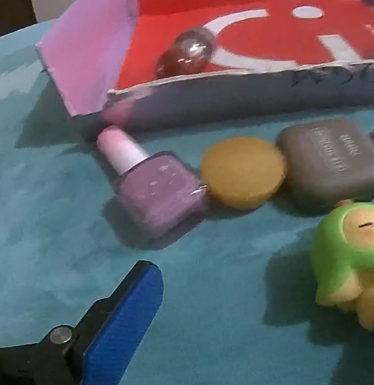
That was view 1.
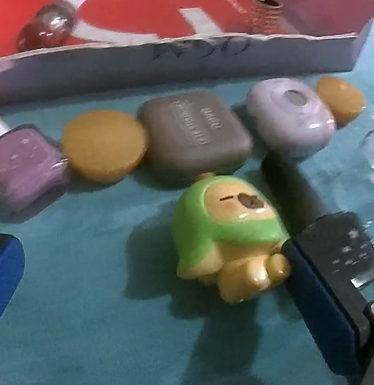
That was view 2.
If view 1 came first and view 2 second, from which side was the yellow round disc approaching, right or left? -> Right
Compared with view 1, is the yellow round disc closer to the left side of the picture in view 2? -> Yes
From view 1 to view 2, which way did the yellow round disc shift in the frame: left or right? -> Left
